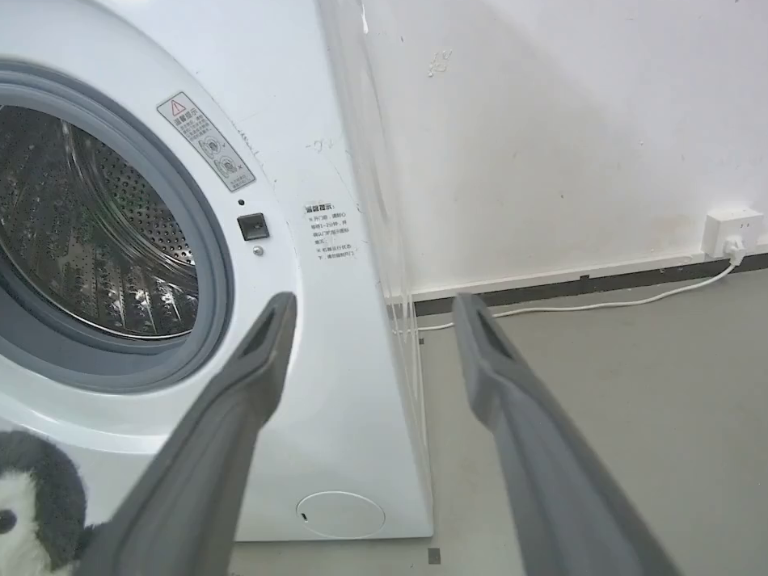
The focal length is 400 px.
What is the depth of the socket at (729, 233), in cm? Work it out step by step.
Real span: about 11.7 cm
Opposite edges: (704, 233), (761, 233)
Apparent span = 761 - 704 = 57 px
Distance from the camera = focal length * real span / apparent span = 400 * 11.7 / 57 = 82.1 cm
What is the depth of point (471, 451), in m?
0.663
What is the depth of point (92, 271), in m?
0.560
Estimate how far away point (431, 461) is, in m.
0.664
